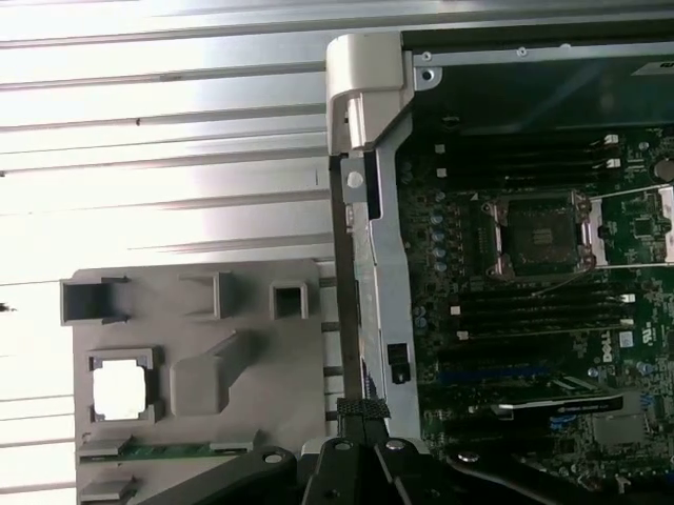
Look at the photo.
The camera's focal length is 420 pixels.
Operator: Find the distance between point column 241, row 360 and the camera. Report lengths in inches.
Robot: 12.6 inches
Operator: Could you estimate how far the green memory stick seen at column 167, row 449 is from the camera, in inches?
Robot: 13.8 inches
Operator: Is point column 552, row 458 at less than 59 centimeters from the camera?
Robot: yes
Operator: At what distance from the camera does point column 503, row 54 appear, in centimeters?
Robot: 21.3 centimeters
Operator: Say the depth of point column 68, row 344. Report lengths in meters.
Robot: 0.365 meters
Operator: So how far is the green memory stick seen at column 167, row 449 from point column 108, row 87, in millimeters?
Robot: 325 millimeters
